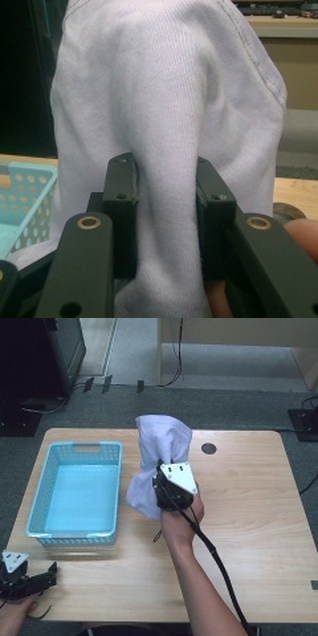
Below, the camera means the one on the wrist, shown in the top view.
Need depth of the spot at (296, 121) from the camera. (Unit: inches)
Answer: approximately 87.4 inches
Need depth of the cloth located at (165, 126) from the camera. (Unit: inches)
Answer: approximately 3.6 inches
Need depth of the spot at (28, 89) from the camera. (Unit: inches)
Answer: approximately 50.1 inches
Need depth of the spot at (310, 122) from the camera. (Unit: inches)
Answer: approximately 87.1 inches
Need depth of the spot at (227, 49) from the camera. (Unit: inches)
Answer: approximately 5.1 inches
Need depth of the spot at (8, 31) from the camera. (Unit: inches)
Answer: approximately 44.5 inches
